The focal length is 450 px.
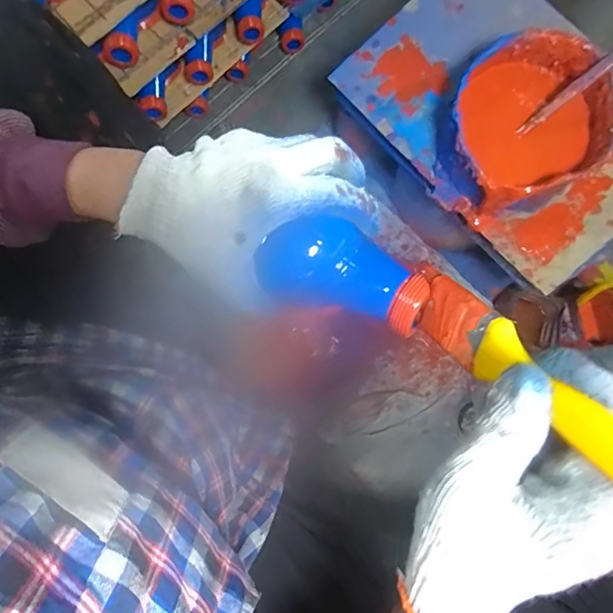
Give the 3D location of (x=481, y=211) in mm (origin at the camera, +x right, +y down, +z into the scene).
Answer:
(199, -108, 521)

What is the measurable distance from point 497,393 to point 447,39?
1.706ft

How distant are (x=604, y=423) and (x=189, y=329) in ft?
2.079

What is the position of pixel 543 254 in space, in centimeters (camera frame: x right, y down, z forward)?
(27.5, -6.0, 53.1)

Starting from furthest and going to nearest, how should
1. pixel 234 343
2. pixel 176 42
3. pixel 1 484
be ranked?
pixel 234 343 > pixel 176 42 > pixel 1 484

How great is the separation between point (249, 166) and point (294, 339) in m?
0.507

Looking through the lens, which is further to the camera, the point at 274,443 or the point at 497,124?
the point at 497,124

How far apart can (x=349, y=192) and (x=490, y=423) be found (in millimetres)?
151

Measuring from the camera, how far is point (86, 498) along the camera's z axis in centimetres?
20.3

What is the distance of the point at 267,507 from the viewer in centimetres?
38.6

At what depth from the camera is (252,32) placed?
684mm

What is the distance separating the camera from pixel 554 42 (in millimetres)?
469

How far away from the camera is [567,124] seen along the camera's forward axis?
509 mm

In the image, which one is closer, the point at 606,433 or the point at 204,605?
the point at 606,433

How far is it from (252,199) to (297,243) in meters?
0.049

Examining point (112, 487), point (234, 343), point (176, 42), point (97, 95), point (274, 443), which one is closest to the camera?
point (112, 487)

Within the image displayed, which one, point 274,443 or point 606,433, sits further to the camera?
point 274,443

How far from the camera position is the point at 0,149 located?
260 mm

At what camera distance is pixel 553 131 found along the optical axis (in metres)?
0.507

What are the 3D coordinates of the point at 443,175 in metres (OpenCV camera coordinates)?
(0.165, -0.158, 0.551)

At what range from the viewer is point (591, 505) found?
174 mm

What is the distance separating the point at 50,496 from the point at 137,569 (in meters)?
0.049

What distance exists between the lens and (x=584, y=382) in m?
0.188
